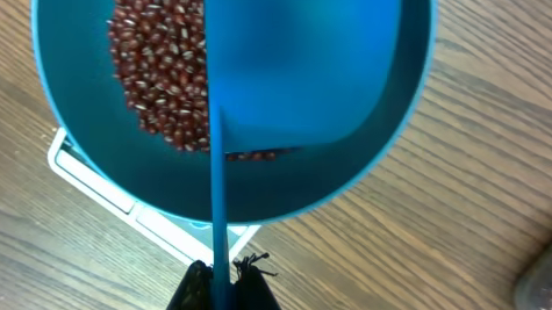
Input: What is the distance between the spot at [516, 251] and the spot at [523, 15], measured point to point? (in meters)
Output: I get 0.156 metres.
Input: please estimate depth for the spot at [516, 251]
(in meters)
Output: 0.279 metres from the camera.
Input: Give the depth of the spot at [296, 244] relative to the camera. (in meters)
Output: That's 0.282 metres.
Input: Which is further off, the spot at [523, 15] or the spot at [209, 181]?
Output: It's the spot at [523, 15].
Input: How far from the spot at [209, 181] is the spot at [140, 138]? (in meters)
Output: Just about 0.045 metres.
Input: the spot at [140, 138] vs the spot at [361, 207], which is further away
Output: The spot at [361, 207], it's more distant.
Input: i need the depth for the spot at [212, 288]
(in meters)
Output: Approximately 0.076 metres.
